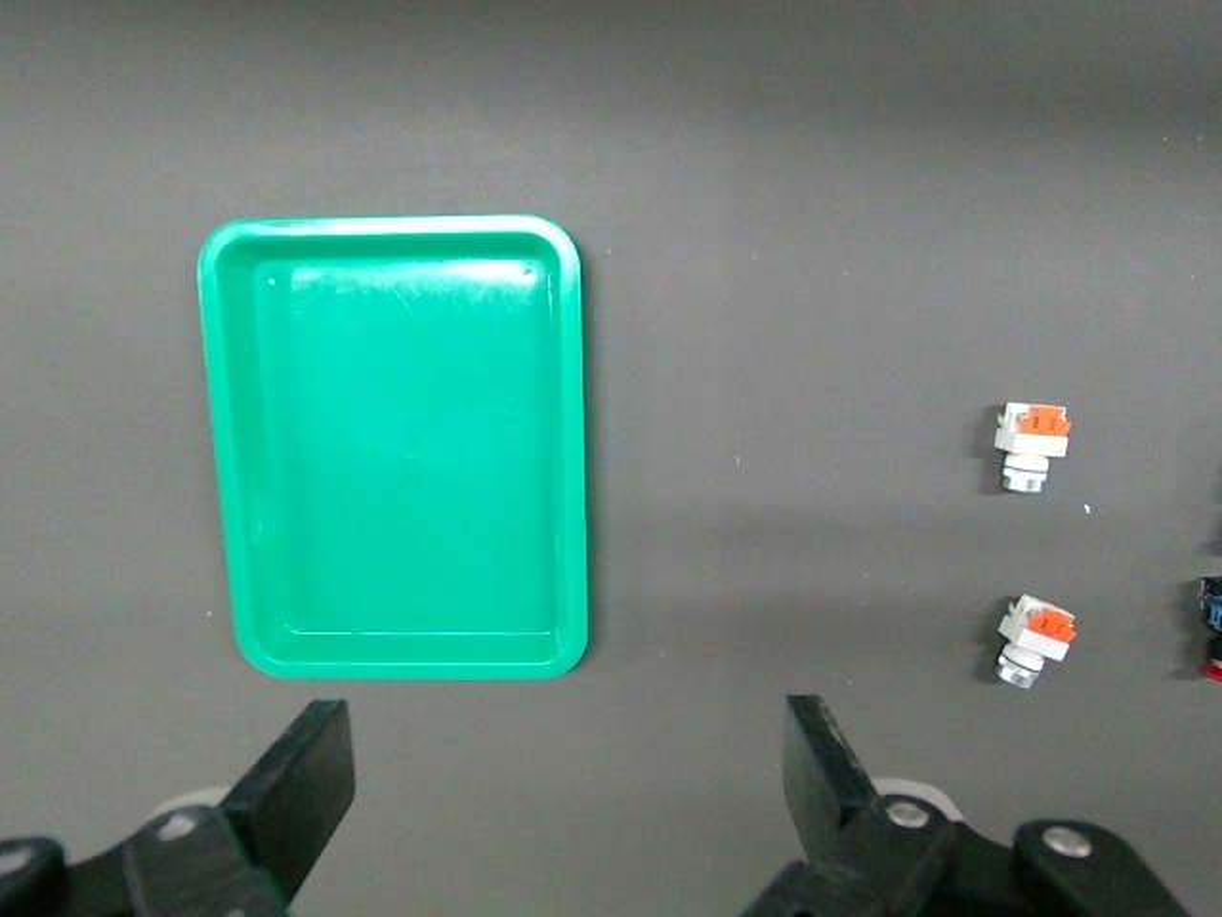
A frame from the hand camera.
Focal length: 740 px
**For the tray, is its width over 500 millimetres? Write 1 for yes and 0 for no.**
0

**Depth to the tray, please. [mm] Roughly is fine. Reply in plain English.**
The range from the camera to the tray is 550 millimetres.

